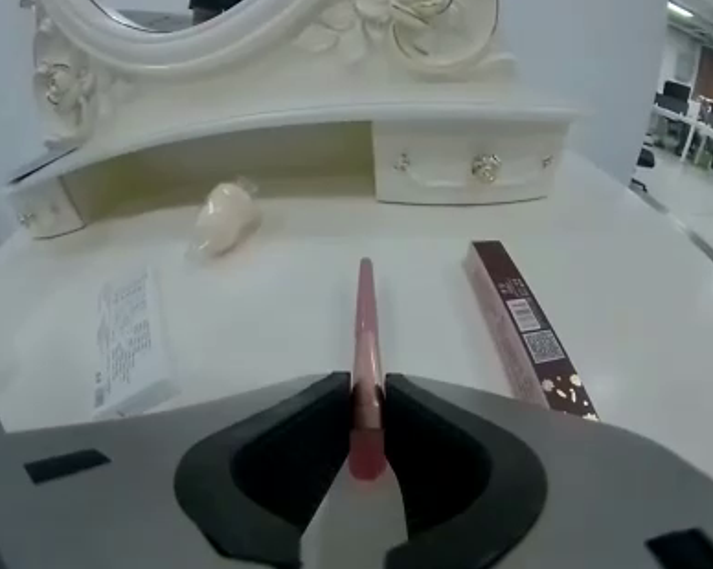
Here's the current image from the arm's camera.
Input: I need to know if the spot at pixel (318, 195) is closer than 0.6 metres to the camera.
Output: yep
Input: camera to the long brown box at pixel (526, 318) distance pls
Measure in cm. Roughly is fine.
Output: approximately 12 centimetres
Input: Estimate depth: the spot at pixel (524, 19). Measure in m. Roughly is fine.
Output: approximately 0.19 metres
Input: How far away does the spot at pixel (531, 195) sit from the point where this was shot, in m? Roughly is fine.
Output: approximately 0.22 metres
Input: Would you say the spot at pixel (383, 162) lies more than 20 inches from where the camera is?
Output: nope
